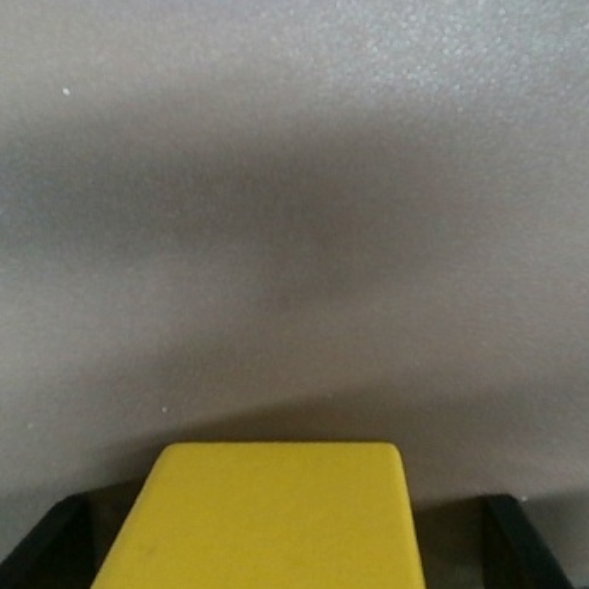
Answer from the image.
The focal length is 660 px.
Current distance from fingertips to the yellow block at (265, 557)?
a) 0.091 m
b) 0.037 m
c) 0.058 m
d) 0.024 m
c

